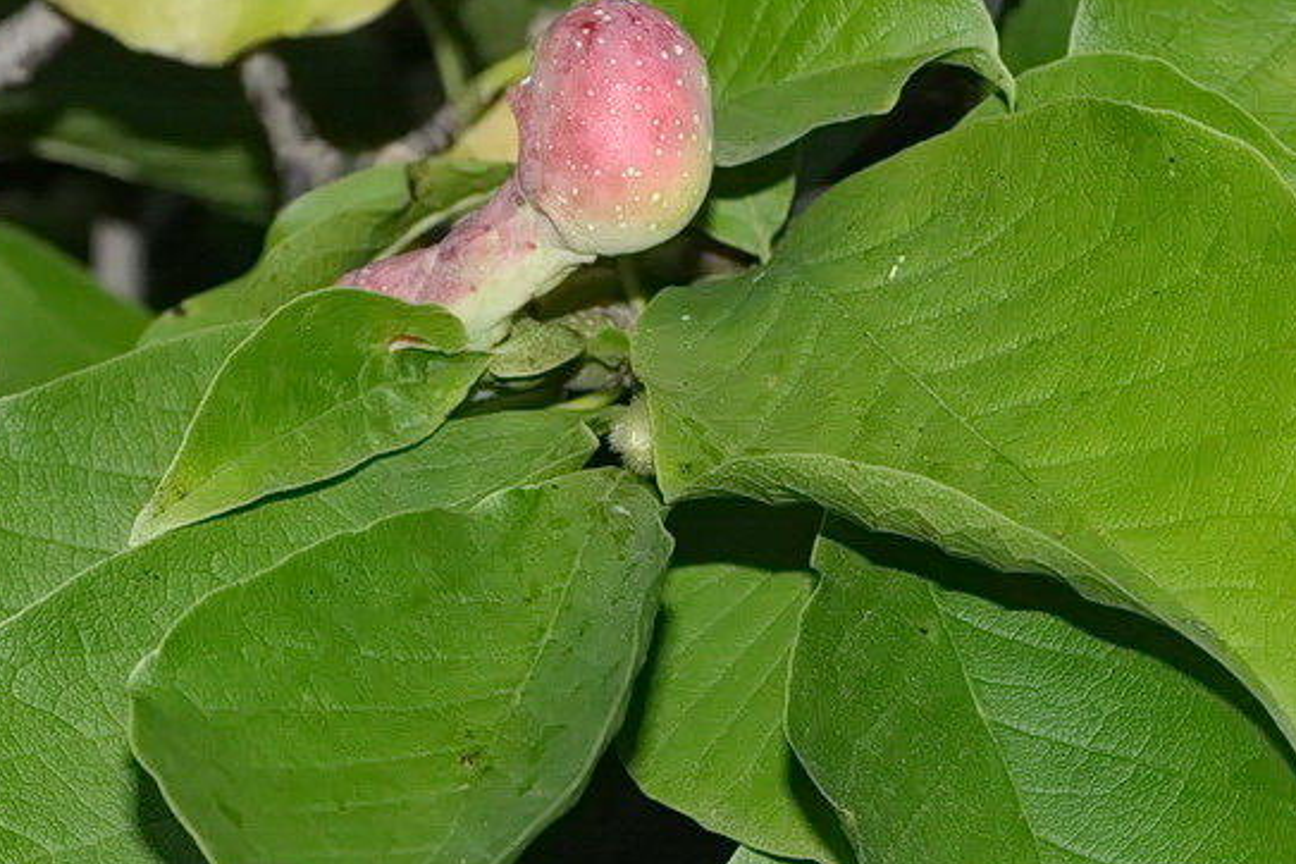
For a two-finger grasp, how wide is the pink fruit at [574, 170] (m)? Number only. 0.017
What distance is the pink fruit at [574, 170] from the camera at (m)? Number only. 0.408
